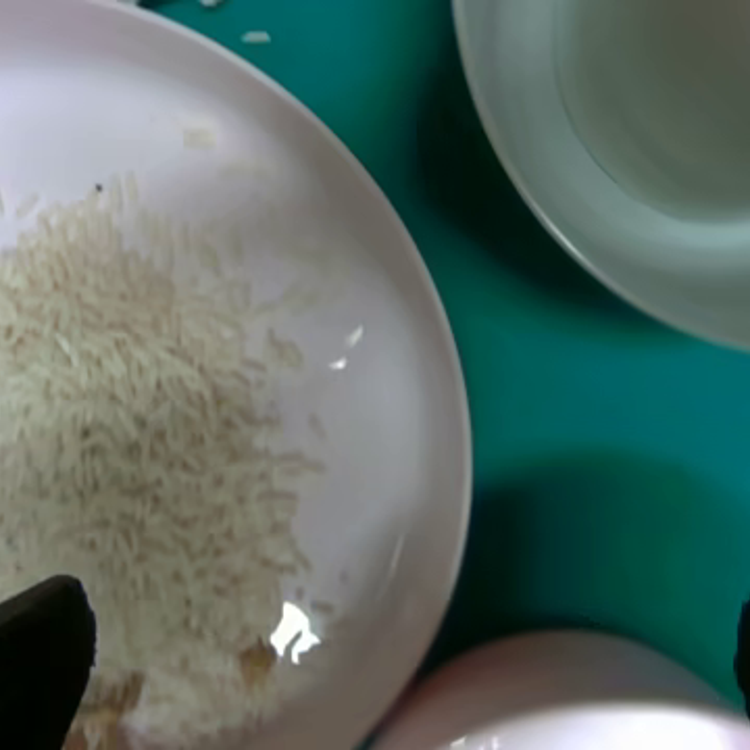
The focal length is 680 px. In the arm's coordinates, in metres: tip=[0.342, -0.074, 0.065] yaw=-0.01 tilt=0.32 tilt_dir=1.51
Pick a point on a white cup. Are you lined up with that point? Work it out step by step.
White cup: pixel (746, 103)
Spot straight below the gripper: (409, 483)
Error right in the picture ≈ 0.073 m
Error up in the picture ≈ 0.087 m
Picture right, in the arm's axes = (cos(yaw), sin(yaw)) = (cos(-0.01), sin(-0.01)) = (1.000, -0.010)
Picture up, in the arm's axes = (-sin(yaw), cos(yaw)) = (0.010, 1.000)
Move = error right · picture right + error up · picture up = 0.073 · (1.000, -0.010) + 0.087 · (0.010, 1.000) = (0.074, 0.086) m
Target = tip + move = (0.342, -0.074) + (0.074, 0.086) = (0.416, 0.012) m
Length of the move = √(0.074² + 0.086²) = 0.113 m
Lined up (within 0.02 m)? 0.113 ≥ 0.02, so no
